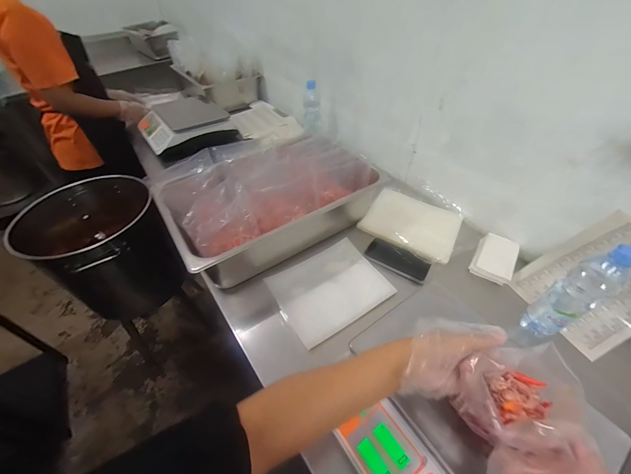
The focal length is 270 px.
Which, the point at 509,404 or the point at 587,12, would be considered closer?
the point at 509,404

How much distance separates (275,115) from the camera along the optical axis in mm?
1202

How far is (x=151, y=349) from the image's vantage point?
4.044 feet

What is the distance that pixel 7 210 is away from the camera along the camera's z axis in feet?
3.43

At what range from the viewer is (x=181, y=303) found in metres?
1.43

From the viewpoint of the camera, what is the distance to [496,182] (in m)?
0.71

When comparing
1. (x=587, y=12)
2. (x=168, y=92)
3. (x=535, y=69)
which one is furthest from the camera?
(x=168, y=92)

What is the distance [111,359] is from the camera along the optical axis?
1.14 meters

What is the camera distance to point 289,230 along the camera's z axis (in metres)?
0.61

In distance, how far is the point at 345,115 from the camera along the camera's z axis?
36.60 inches

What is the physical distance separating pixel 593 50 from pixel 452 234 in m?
0.45

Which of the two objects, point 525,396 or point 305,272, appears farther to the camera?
point 305,272

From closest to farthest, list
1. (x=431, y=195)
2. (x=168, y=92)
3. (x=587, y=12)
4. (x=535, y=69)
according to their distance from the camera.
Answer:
(x=587, y=12)
(x=535, y=69)
(x=431, y=195)
(x=168, y=92)

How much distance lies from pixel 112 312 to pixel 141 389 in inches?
18.91

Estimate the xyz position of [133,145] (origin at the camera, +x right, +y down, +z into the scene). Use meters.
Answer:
(-0.711, -0.357, 1.063)

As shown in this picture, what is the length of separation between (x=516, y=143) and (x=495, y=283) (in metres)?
0.35

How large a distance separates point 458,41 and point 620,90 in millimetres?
324

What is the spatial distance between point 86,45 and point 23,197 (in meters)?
0.81

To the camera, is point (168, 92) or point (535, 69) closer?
point (535, 69)

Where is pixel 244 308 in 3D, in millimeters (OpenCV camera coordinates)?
(-176, 176, 672)

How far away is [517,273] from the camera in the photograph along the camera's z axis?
0.69 metres

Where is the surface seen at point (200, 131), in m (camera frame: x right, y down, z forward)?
(-0.426, -0.392, 1.009)

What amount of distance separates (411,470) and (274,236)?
44.3 cm
